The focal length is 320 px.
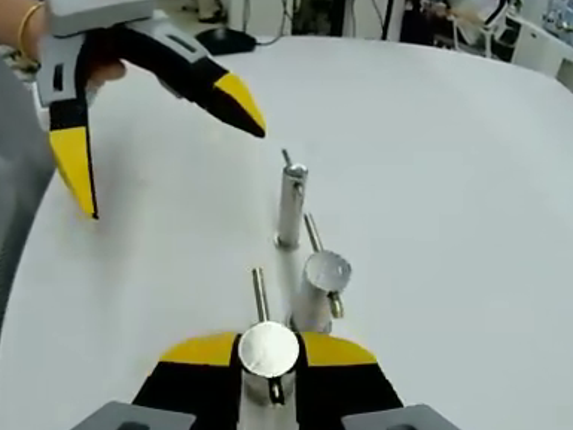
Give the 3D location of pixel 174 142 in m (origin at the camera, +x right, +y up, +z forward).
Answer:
(-0.105, 0.068, 0.279)

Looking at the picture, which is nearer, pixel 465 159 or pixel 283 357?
pixel 283 357

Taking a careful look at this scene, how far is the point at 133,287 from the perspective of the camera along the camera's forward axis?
178mm

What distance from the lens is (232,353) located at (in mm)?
98

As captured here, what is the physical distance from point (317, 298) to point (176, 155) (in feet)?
0.65

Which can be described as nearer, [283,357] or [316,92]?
[283,357]

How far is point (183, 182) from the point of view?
24.4 cm

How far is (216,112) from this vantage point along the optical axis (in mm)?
198

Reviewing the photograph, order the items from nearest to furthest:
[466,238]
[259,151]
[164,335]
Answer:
[164,335]
[466,238]
[259,151]

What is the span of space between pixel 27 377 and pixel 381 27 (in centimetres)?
224.8

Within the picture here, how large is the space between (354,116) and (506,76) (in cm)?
51.3

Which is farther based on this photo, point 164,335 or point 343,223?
point 343,223

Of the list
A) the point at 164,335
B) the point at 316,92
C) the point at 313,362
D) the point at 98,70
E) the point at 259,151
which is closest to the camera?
the point at 313,362

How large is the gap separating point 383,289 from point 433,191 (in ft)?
0.38

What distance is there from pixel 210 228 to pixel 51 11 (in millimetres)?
184

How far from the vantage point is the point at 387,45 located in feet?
1.73

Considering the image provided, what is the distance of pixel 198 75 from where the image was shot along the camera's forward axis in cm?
18.4

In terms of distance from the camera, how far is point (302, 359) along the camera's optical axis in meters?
0.10

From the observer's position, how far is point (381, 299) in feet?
0.62

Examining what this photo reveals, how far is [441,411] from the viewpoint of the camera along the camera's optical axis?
139mm

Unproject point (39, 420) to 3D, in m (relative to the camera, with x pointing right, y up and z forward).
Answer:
(-0.136, -0.123, 0.108)

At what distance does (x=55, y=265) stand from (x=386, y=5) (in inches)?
84.62

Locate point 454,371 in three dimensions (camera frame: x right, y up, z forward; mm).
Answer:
(103, -96, 155)
